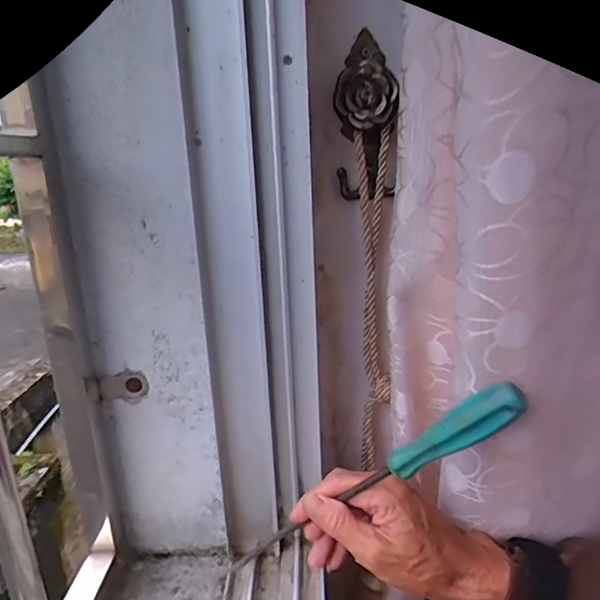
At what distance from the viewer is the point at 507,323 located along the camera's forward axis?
0.277 m

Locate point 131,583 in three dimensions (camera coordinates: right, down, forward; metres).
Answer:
(-0.155, 0.261, 0.451)

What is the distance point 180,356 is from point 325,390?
0.160 m

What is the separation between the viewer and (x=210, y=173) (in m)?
0.364

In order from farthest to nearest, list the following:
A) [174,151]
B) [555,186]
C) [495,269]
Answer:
[174,151]
[495,269]
[555,186]

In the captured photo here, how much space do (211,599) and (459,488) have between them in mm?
237

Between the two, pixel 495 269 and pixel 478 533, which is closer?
pixel 495 269

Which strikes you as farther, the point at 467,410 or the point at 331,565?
the point at 331,565

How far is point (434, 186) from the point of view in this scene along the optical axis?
36.3 centimetres

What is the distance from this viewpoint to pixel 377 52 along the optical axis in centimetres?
39.3

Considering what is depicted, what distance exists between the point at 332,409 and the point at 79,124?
347mm

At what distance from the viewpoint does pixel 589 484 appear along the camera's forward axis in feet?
1.132

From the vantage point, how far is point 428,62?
13.36 inches

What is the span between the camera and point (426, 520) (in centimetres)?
33.8

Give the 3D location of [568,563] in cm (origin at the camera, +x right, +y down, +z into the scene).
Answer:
(18.7, 18.3, 34.0)

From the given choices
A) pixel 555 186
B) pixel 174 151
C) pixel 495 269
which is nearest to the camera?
pixel 555 186

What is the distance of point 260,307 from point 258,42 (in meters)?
0.184

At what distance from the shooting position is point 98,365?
42.2 cm

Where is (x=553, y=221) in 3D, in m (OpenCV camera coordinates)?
(0.127, -0.039, 0.245)

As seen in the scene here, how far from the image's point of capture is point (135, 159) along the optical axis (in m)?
0.375

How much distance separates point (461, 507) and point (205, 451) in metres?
0.221

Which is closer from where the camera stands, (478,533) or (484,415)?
(484,415)

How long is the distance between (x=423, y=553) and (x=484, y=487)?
0.064 meters
